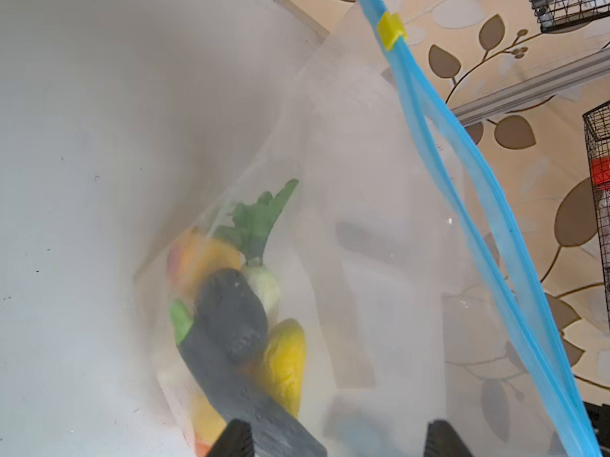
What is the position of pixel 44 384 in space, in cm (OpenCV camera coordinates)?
(-21.1, 12.0, 32.0)

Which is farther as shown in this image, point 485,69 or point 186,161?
point 485,69

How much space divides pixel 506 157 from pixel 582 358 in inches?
16.13

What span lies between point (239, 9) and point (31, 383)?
45.6 centimetres

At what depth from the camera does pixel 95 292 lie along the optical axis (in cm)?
35.2

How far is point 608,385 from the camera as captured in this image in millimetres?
584

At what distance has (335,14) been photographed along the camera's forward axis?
2.027 ft

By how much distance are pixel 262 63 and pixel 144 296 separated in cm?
32.6

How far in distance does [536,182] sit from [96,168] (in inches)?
30.38

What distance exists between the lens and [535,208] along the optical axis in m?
0.72

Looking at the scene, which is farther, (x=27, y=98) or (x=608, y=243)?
(x=608, y=243)

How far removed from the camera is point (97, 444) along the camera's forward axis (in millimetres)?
337

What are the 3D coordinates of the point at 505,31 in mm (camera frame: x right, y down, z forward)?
(358, -328, 623)

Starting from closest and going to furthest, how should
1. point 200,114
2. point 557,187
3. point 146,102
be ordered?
point 146,102
point 200,114
point 557,187

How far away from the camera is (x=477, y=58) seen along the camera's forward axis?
2.277 ft

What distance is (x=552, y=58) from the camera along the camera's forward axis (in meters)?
0.67

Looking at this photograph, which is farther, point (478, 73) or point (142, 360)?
point (478, 73)

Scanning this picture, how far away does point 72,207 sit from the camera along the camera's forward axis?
0.35m

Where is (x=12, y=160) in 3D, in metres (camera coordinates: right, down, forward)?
(-0.239, -0.052, 0.328)

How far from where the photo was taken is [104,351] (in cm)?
35.1

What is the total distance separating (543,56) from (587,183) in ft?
0.81

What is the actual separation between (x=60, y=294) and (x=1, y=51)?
196 millimetres

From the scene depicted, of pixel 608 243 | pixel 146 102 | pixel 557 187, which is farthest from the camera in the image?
pixel 557 187
